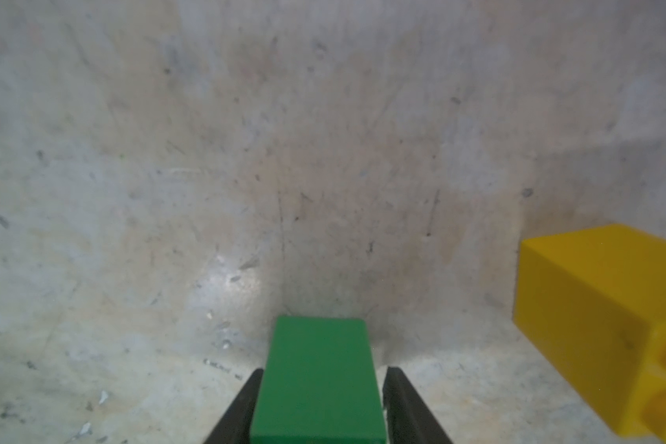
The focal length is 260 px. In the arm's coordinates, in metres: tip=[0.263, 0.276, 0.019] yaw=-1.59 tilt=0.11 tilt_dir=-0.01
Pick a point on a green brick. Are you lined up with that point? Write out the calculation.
Green brick: pixel (317, 403)
Going straight down, the gripper lands at: (331, 360)
Error right in the picture ≈ -0.004 m
Error up in the picture ≈ 0.017 m, after correcting for the viewing angle (in raw pixels, the point is below the landing spot)
Picture right, in the arm's axes = (cos(yaw), sin(yaw)) = (cos(-1.59), sin(-1.59)) = (-0.019, -1.000)
Picture up, in the arm's axes = (-sin(yaw), cos(yaw)) = (1.000, -0.019)
Move = error right * picture right + error up * picture up = -0.004 * (-0.019, -1.000) + 0.017 * (1.000, -0.019) = (0.017, 0.004) m
Target = tip + move = (0.263, 0.276) + (0.017, 0.004) = (0.280, 0.280) m
Length of the move = sqrt(0.017^2 + 0.004^2) = 0.017 m
Lined up (within 0.02 m)? 0.017 < 0.02, so yes
